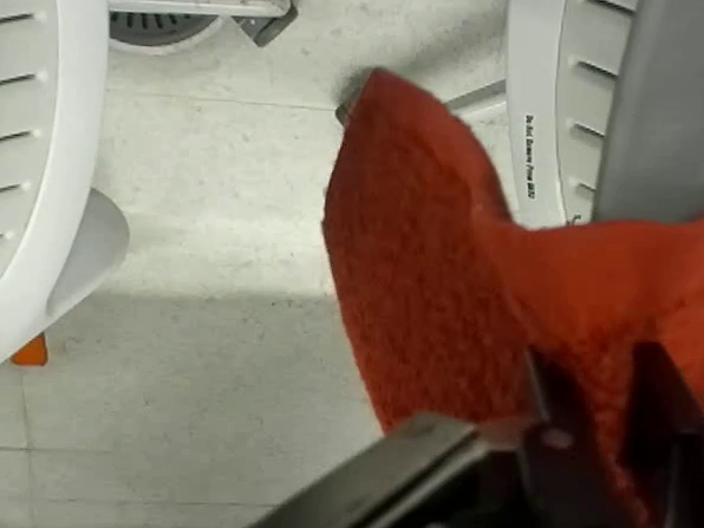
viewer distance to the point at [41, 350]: 1.2 metres
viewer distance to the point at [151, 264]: 1.2 metres
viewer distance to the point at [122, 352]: 1.2 metres
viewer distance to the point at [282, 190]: 1.2 metres
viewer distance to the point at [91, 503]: 1.3 metres
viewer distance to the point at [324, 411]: 1.3 metres
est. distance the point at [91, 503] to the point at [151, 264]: 0.4 metres
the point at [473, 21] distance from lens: 1.1 metres
